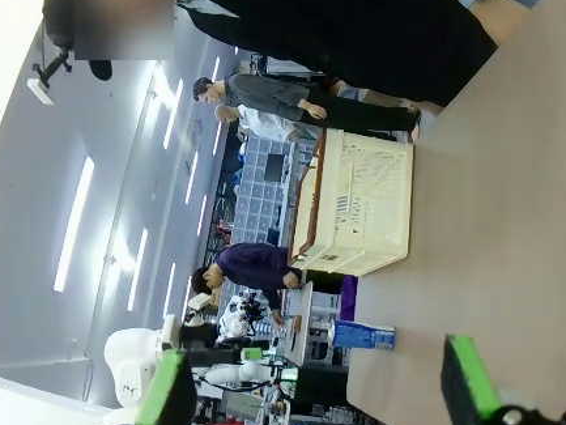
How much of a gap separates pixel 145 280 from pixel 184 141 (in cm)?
160.6

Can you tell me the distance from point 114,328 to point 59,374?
1.135m

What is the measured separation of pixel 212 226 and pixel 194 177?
655 millimetres

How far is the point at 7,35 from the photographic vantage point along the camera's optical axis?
2135 mm

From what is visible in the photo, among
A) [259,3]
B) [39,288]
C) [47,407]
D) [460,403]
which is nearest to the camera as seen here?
[460,403]

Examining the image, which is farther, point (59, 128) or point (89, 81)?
point (89, 81)

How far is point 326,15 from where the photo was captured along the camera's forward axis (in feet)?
2.470

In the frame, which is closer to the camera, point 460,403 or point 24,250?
point 460,403

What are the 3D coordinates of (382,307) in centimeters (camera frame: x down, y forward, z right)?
(21.8, 104.4, 22.6)

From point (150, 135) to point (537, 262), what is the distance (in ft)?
14.200

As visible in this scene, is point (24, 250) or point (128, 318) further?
point (128, 318)

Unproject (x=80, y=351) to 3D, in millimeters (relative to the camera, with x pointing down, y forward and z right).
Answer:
(1138, 3492, -1650)

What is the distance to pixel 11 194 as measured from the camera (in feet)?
7.504

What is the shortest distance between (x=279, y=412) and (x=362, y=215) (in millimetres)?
2331

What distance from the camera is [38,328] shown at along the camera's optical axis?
2.765m

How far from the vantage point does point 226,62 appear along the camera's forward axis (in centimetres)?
531.9

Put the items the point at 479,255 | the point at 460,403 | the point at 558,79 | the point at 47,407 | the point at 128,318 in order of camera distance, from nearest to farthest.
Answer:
1. the point at 460,403
2. the point at 558,79
3. the point at 479,255
4. the point at 47,407
5. the point at 128,318

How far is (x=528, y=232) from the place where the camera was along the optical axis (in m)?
0.512

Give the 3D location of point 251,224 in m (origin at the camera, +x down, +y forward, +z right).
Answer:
(0.135, 5.357, -0.357)

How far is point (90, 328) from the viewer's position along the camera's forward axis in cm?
367.9

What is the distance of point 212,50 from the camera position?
529.1 cm

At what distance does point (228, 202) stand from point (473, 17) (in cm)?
519.4

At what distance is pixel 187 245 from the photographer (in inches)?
230.46
